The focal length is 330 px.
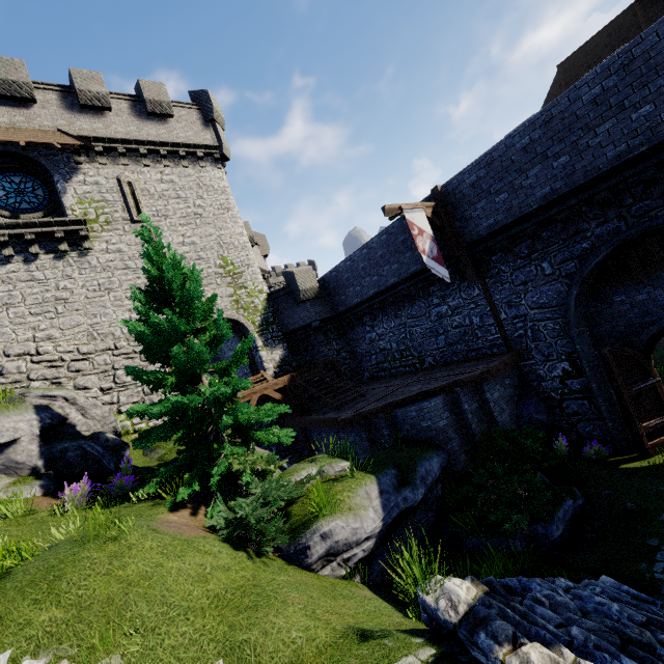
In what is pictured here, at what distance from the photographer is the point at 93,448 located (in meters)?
9.54

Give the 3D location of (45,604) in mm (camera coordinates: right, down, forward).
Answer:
(-3554, 3374, 4113)

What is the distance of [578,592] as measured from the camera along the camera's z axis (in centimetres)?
511

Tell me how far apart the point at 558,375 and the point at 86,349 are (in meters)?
18.7

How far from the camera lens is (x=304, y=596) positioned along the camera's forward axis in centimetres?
521

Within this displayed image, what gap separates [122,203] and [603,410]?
22171 mm

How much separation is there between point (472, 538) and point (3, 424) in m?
11.8

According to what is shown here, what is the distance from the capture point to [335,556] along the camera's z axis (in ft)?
21.5

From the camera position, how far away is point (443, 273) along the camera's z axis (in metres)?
11.4

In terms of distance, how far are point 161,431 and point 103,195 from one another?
1438 cm

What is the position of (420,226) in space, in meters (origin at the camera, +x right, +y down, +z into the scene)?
(3.05, -3.62, 11.40)

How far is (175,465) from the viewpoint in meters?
8.33

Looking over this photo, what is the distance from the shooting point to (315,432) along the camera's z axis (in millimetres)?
15219

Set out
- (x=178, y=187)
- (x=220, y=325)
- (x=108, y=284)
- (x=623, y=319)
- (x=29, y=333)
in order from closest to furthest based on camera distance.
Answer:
(x=220, y=325), (x=623, y=319), (x=29, y=333), (x=108, y=284), (x=178, y=187)

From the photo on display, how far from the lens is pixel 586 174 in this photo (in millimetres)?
9477

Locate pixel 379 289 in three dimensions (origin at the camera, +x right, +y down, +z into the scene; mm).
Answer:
(2408, -2144, 16938)

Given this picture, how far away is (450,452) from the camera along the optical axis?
11062mm

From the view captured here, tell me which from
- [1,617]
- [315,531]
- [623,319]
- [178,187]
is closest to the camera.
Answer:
[1,617]

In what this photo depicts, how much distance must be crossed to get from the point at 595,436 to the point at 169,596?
13223 millimetres

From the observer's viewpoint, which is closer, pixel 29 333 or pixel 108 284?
pixel 29 333

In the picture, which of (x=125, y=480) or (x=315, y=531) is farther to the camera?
(x=125, y=480)

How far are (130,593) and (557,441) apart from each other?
40.1ft

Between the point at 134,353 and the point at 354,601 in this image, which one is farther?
the point at 134,353
